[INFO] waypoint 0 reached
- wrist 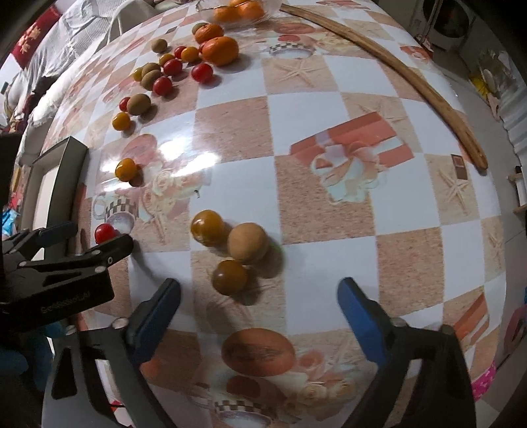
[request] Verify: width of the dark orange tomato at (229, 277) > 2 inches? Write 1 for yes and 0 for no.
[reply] 0
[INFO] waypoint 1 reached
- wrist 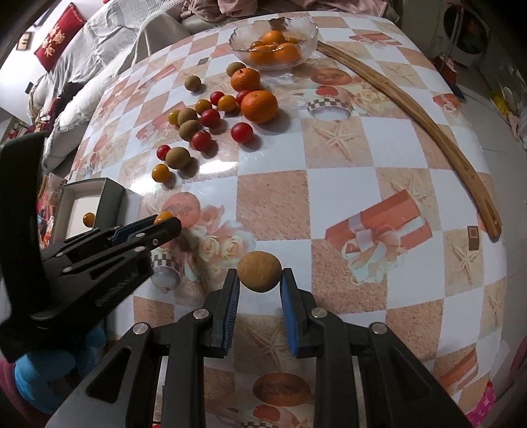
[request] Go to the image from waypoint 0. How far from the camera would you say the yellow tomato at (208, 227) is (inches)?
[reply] Approximately 4.8 inches.
